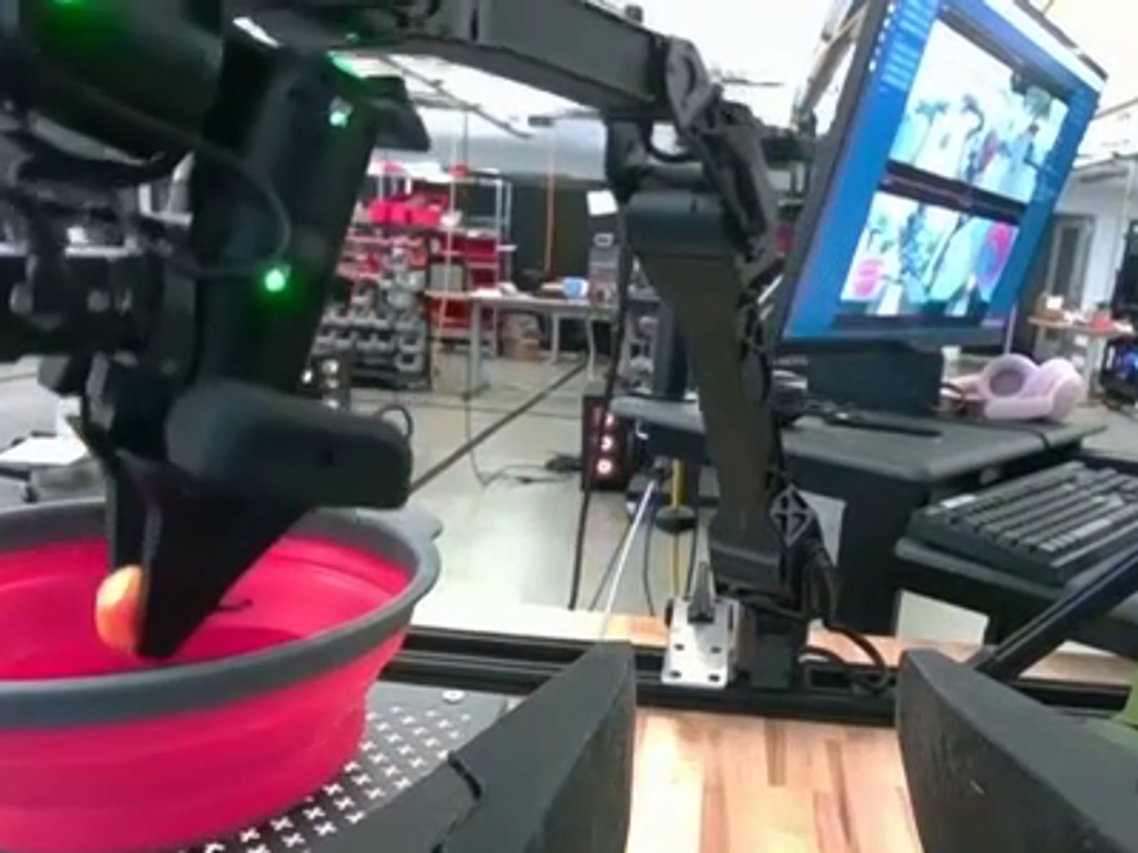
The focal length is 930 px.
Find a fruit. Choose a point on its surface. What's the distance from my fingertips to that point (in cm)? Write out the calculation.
Where the fingertips would meet: pixel (769, 684), depth ≈ 11.0 cm
Fruit: pixel (118, 606), depth ≈ 31.9 cm
Forward = object depth − fingertip depth = 31.9 − 11.0 = 20.9 cm
Right of the fingertips ≈ -20.7 cm
Down from the fingertips ≈ 1.0 cm
Total distance = √(forward² + right² + down²) = √(20.9² + (-20.7)² + 1.0²) = 29.4 cm
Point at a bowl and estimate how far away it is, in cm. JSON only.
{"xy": [78, 714], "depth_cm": 24.3}
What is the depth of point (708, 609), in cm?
81.0
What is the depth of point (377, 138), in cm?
32.7
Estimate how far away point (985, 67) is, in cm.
103.7
